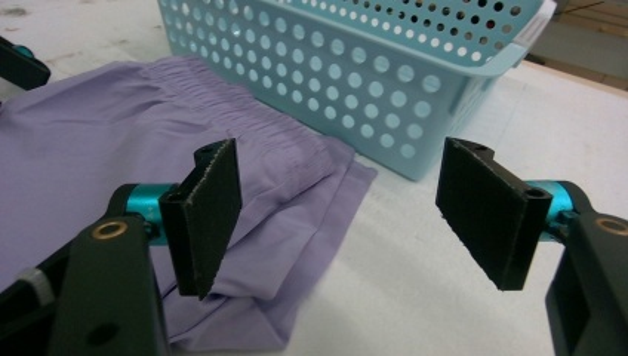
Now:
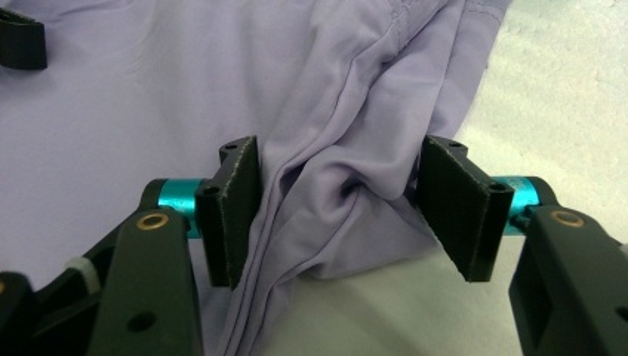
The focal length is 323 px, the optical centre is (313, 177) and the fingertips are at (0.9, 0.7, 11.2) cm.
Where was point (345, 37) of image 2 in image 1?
[252, 181]
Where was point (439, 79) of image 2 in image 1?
[314, 226]
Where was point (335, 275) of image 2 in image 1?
[201, 349]
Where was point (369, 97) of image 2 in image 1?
[263, 225]
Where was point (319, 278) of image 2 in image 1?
[187, 350]
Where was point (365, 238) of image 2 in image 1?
[229, 328]
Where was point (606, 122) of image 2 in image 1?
[416, 266]
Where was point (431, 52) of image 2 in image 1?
[313, 207]
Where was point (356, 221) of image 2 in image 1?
[223, 315]
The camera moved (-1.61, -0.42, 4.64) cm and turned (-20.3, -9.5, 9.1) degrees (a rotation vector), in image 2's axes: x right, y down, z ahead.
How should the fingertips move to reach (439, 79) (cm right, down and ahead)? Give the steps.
Match in image 1: (314, 226)
Lens distortion: small
Without the rotation = (314, 226) rotated by (20.3, 9.5, -9.1) degrees = (367, 105)
Shift in x = 367 − 439 = -72 px
Pixels from centre = 367 − 313 = 54 px
Depth = (focal length × move right − pixels from centre × move ahead) ÷ shift = (323 × (-1.61) − 54 × 4.64) ÷ (-72) = (-520.03 − 250.56) ÷ (-72) = -770.59 ÷ (-72) = 10.7 cm
Right of the camera = (x − centre x) × depth ÷ focal length = (439 − 313) × 10.7 ÷ 323 = 4.2 cm
Down from the camera = (y − centre y) × depth ÷ focal length = (79 − 177) × 10.7 ÷ 323 = -3.2 cm
Offset = (right, down, depth) − fingertips = (4.2, -3.2, 10.7) − (0.9, 0.7, 11.2) = (3.3, -3.9, -0.5) cm
Would closing now pinch that exact spot? no
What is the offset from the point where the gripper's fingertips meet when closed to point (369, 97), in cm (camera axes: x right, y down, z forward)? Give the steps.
Match in image 1: (263, 225)
Lens distortion: small
Without the rotation = (263, 225) rotated by (20.3, 9.5, -9.1) degrees = (316, 113)
Shift in x = 316 − 369 = -53 px
Pixels from centre = 316 − 313 = 3 px
Depth = (focal length × move right − pixels from centre × move ahead) ÷ shift = (323 × (-1.61) − 3 × 4.64) ÷ (-53) = (-520.03 − 13.92) ÷ (-53) = -533.95 ÷ (-53) = 10.1 cm
Right of the camera = (x − centre x) × depth ÷ focal length = (369 − 313) × 10.1 ÷ 323 = 1.8 cm
Down from the camera = (y − centre y) × depth ÷ focal length = (97 − 177) × 10.1 ÷ 323 = -2.5 cm
Offset = (right, down, depth) − fingertips = (1.8, -2.5, 10.1) − (0.9, 0.7, 11.2) = (0.9, -3.2, -1.1) cm
Would closing now pinch that exact spot? no
